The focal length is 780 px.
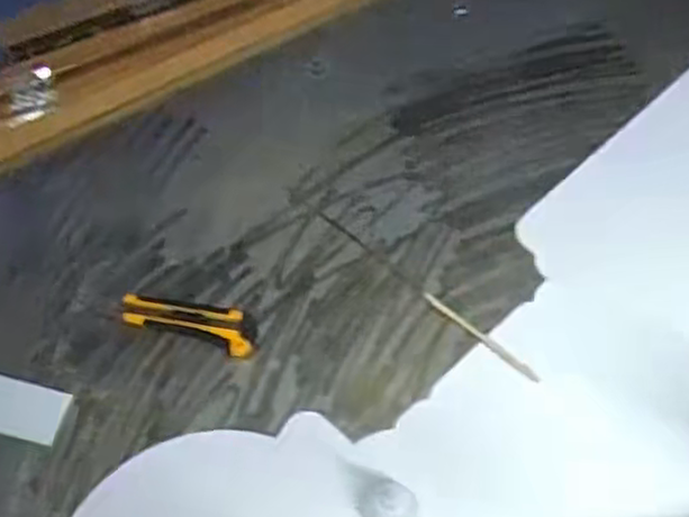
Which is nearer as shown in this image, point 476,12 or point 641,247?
point 641,247

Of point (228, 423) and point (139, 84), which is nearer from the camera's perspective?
point (228, 423)

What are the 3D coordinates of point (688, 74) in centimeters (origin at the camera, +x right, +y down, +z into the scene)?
(39.3, -21.0, 88.0)

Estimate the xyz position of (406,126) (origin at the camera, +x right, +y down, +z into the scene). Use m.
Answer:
(0.070, -0.149, 0.881)

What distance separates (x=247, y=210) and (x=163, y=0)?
32.5 cm

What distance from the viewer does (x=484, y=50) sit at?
3.047ft

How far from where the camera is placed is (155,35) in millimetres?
960

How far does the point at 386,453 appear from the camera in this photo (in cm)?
70.6

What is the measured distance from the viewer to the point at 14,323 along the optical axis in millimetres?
815

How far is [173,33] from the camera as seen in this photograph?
3.164ft

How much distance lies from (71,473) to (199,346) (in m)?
0.160

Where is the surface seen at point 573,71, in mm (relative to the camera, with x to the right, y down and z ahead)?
(269, -219, 908)

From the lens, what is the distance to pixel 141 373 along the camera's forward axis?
0.754 meters

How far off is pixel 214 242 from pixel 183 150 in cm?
13.0

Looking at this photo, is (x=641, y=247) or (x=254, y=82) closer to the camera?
(x=641, y=247)

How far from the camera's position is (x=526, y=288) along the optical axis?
0.770 m

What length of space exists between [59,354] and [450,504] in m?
0.407

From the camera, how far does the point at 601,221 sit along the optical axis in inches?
31.64

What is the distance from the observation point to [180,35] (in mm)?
967

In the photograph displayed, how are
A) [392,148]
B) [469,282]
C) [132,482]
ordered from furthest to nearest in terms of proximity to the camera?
1. [392,148]
2. [469,282]
3. [132,482]

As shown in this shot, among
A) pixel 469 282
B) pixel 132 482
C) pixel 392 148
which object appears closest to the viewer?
pixel 132 482

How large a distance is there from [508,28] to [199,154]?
0.399 m

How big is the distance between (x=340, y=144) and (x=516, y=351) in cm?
30.1
